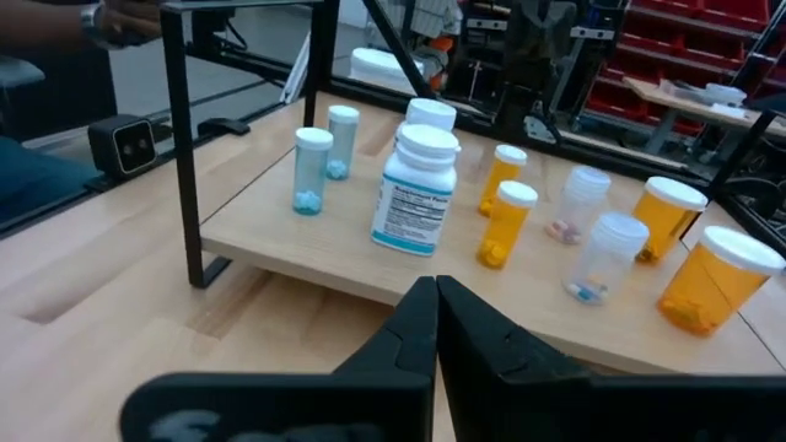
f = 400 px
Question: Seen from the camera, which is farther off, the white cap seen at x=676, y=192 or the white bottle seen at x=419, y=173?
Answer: the white cap

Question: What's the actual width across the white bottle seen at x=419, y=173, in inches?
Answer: About 1.8 in, judging by the image.

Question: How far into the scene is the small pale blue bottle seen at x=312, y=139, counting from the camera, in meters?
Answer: Estimated at 0.274 m.

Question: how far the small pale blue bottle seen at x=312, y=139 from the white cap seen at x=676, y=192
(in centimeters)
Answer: The distance is about 28.9 cm.

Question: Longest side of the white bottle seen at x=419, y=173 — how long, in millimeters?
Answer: Estimated 87 mm.

